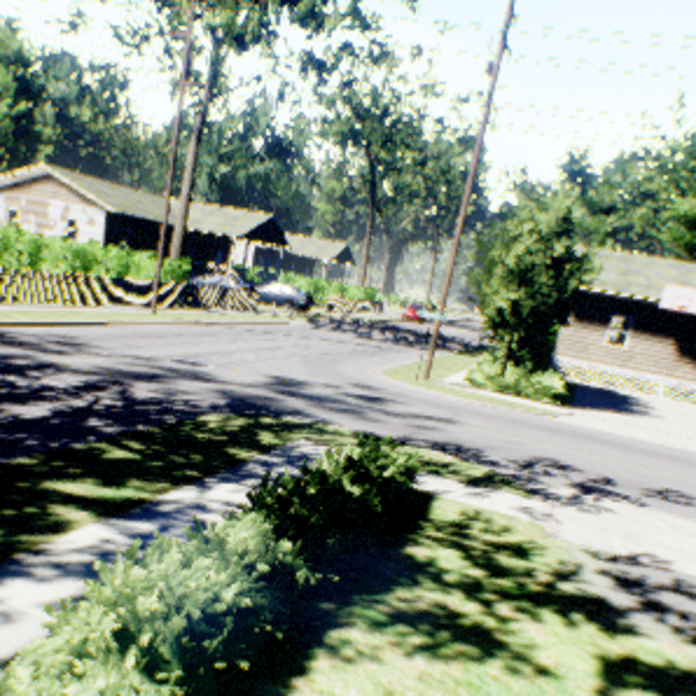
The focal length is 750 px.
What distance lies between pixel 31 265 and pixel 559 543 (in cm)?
3523

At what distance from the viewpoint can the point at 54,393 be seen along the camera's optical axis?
13.7 m

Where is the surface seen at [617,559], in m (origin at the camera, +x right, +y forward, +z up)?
(3.70, 10.37, -2.95)

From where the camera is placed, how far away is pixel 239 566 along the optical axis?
5489mm

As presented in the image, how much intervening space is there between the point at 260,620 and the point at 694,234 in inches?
1867

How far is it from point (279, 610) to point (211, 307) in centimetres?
3548

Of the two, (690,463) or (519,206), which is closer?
(690,463)

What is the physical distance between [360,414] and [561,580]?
9043mm

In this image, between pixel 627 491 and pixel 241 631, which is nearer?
pixel 241 631

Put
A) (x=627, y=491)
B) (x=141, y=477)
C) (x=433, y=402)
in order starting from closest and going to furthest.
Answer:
(x=141, y=477)
(x=627, y=491)
(x=433, y=402)

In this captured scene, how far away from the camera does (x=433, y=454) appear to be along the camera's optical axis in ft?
47.2

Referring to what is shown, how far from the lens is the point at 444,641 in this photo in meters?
6.72

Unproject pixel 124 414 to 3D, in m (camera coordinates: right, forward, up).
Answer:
(-4.04, 13.15, -1.21)

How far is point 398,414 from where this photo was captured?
18.7m

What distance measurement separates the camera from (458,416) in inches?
799

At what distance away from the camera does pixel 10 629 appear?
5.14m

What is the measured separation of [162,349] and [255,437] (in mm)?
10391

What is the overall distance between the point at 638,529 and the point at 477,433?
6.52 meters

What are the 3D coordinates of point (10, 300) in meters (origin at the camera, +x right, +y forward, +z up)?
(-11.93, 25.92, 1.65)

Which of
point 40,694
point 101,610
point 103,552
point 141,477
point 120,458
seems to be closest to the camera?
point 40,694

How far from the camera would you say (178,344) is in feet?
79.1

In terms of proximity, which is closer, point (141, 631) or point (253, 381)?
point (141, 631)

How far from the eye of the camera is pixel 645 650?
24.5 ft
